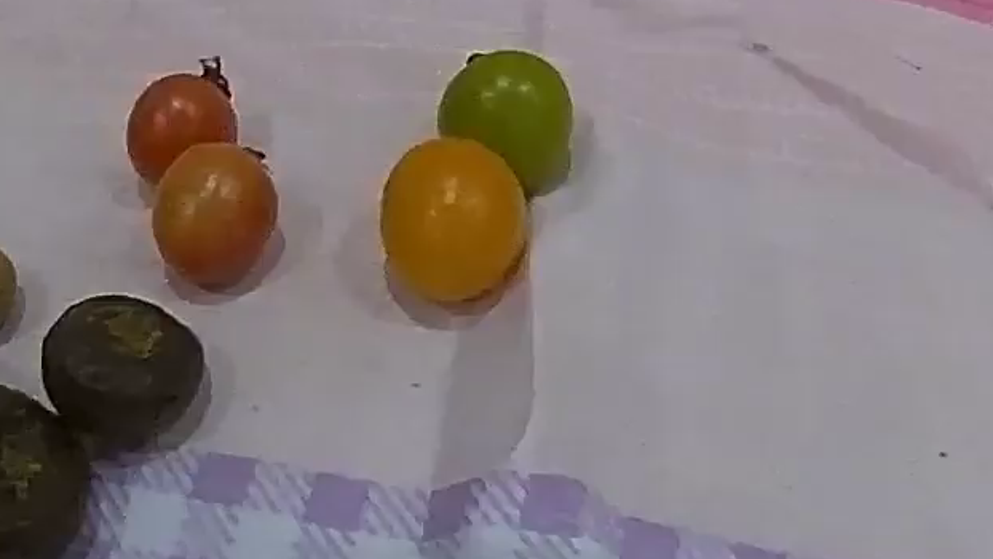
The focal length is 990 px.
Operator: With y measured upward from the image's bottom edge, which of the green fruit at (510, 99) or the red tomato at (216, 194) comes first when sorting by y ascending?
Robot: the red tomato
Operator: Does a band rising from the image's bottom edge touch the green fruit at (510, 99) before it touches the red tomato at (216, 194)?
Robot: no
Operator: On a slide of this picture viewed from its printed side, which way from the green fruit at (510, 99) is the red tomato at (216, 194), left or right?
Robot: left
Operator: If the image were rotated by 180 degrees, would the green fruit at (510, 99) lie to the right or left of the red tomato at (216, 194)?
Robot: left
